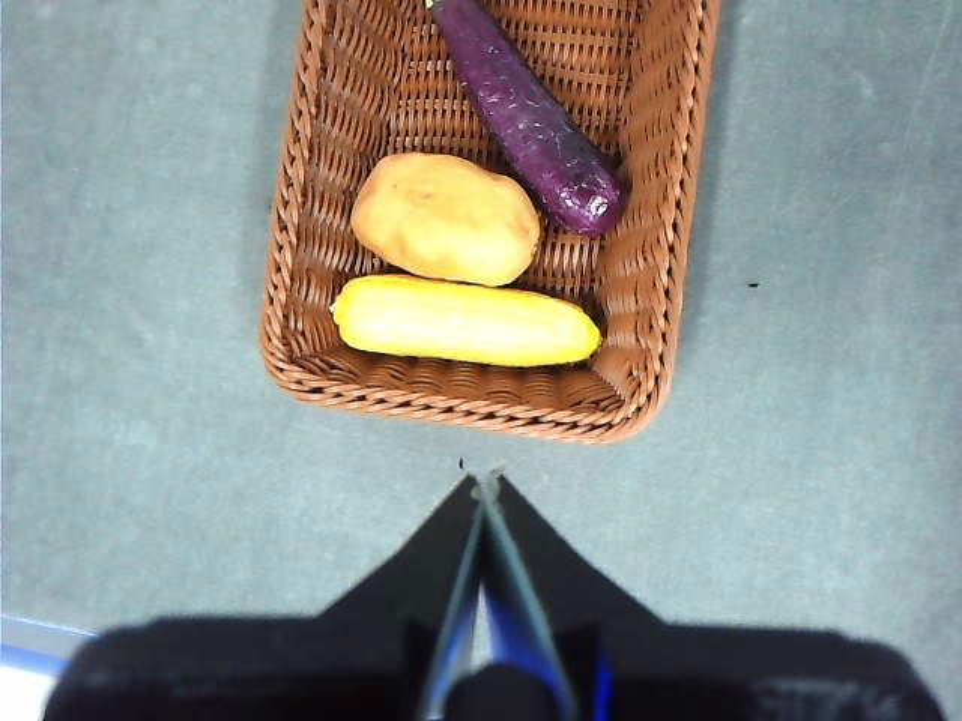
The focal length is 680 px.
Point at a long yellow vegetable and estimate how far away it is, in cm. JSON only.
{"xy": [463, 319], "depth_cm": 32.5}
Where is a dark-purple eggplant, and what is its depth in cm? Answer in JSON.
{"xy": [529, 119], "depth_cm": 32.9}
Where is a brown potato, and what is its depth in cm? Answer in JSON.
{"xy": [447, 218], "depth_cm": 30.9}
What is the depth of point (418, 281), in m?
0.326
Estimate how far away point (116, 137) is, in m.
0.389
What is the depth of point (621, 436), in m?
0.307
